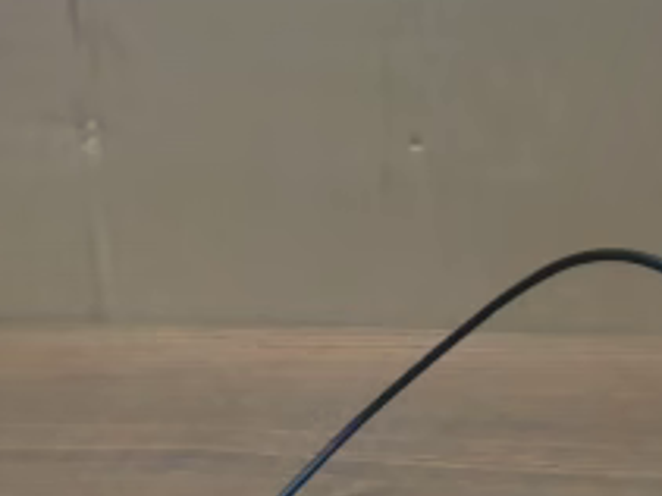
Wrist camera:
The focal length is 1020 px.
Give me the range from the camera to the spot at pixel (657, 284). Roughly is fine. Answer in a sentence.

The camera is separated from the spot at pixel (657, 284) by 0.61m.

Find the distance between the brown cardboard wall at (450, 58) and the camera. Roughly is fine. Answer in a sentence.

The range from the camera to the brown cardboard wall at (450, 58) is 0.58m.

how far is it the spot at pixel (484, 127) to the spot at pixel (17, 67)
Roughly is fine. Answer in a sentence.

The real-world distance between the spot at pixel (484, 127) and the spot at pixel (17, 67) is approximately 0.27m.

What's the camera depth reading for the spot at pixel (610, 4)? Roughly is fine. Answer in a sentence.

The spot at pixel (610, 4) is at a depth of 0.57m.

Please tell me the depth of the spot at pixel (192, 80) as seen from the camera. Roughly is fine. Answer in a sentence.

In this image, the depth of the spot at pixel (192, 80) is roughly 0.60m.

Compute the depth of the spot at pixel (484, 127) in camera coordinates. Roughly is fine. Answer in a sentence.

The spot at pixel (484, 127) lies at roughly 0.59m from the camera.

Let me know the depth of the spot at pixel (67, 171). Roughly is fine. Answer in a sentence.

The depth at the spot at pixel (67, 171) is 0.62m.

